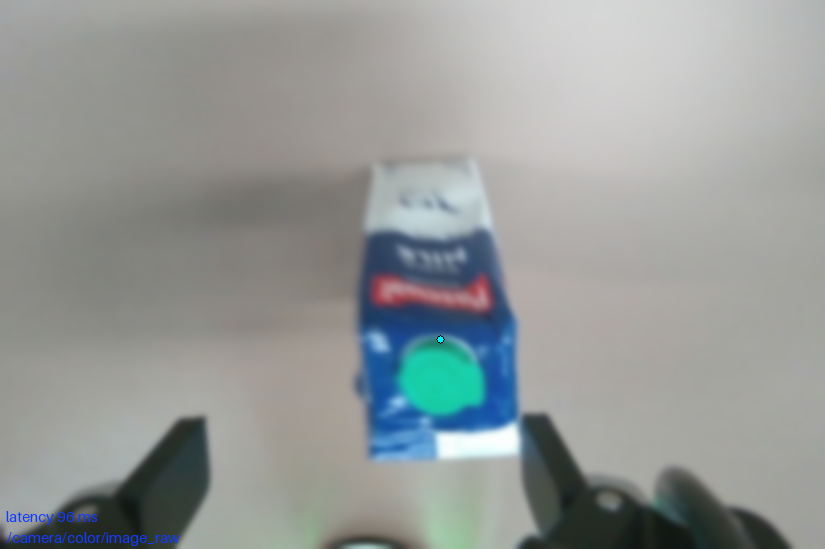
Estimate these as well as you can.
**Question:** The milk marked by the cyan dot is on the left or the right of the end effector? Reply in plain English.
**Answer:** For the milk marked by the cyan dot, it's right.

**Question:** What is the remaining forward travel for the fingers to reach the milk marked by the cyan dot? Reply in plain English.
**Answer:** Looks like 2.8 inches.

